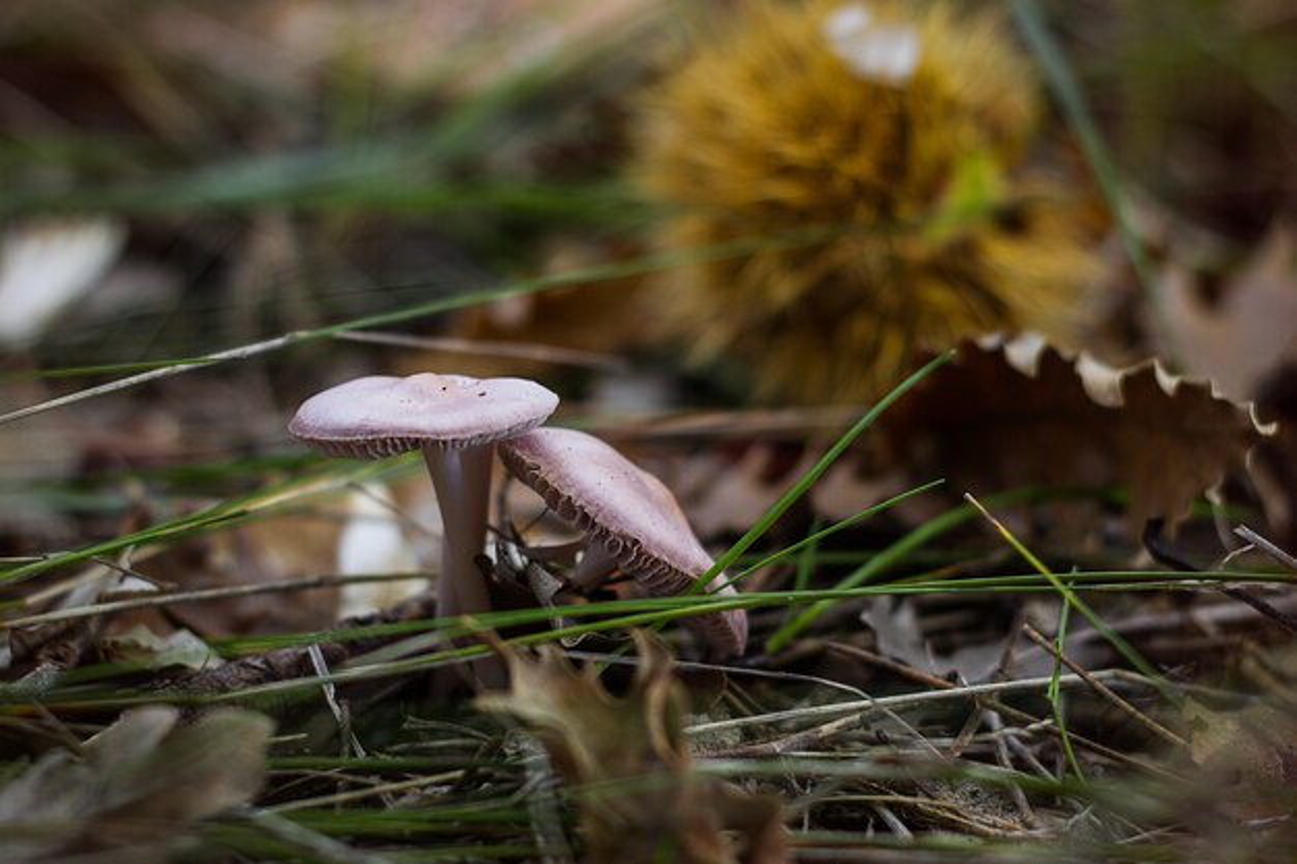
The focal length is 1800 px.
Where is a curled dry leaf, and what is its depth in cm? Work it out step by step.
Location: (1074, 425)
Endpoints: (896, 409), (1269, 434)
Size in the image = √((1269 − 896)² + (434 − 409)²) = 374 px
Real size ≈ 6.1 cm
Depth = focal length × real size / size in the image = 1800 × 6.1 / 374 = 29.4 cm
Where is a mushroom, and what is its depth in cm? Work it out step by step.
Location: (446, 452)
Endpoints: (388, 378), (500, 684)
Size in the image = √((500 − 388)² + (684 − 378)²) = 326 px
Real size ≈ 4.1 cm
Depth = focal length × real size / size in the image = 1800 × 4.1 / 326 = 22.6 cm
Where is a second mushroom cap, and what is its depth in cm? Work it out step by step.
Location: (624, 519)
Endpoints: (529, 432), (746, 632)
Size in the image = √((746 − 529)² + (632 − 432)²) = 295 px
Real size ≈ 3.8 cm
Depth = focal length × real size / size in the image = 1800 × 3.8 / 295 = 23.2 cm
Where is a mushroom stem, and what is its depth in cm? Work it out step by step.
Location: (465, 537)
Endpoints: (456, 450), (483, 684)
Size in the image = √((483 − 456)² + (684 − 450)²) = 236 px
Real size ≈ 3.2 cm
Depth = focal length × real size / size in the image = 1800 × 3.2 / 236 = 24.4 cm
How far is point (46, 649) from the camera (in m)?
0.24
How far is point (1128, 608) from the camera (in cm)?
27.7
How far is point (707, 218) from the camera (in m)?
0.35
